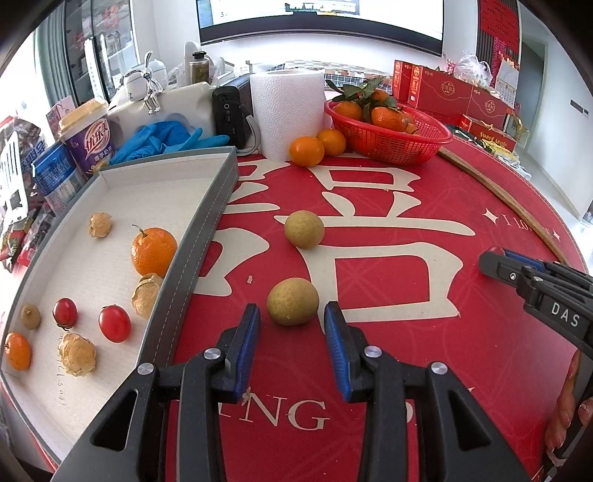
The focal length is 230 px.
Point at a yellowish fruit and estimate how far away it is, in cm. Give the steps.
Pixel: (293, 301)
Edge pixels: (266, 306), (318, 296)
Span in pixels = √((318 - 266)² + (306 - 296)²) = 53 px
Physical span ≈ 2.7 cm
Depth = focal length · physical span / span in pixels = 230 · 2.7 / 53 = 11.7 cm
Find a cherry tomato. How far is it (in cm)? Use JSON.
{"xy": [114, 320], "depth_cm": 10.2}
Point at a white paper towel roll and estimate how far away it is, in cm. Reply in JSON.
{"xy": [289, 99], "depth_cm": 18.7}
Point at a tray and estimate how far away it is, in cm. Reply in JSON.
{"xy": [182, 194], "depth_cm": 20.2}
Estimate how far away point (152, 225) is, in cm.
17.7
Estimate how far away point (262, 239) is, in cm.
16.5
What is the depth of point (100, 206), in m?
0.204
